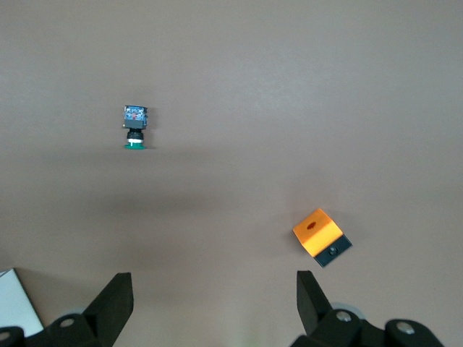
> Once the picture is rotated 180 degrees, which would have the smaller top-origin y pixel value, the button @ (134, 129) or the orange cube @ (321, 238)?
the orange cube
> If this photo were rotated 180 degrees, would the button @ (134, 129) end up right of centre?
yes
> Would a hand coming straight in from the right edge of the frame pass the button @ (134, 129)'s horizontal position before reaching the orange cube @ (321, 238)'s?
no
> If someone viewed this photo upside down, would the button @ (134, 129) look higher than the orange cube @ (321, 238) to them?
no
